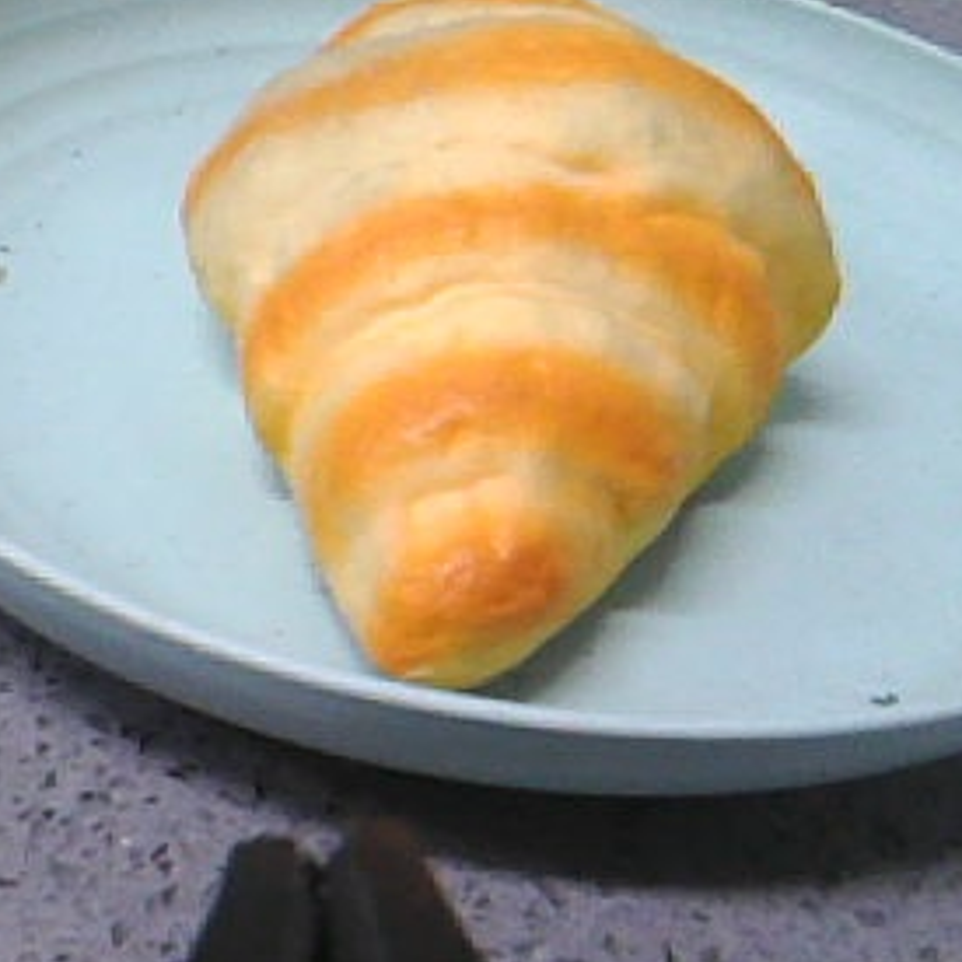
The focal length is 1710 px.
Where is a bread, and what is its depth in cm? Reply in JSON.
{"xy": [515, 292], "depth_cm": 19.0}
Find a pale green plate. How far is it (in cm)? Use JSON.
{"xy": [12, 365], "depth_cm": 23.1}
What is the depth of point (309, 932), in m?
0.10
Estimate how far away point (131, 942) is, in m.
0.16
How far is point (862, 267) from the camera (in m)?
0.27
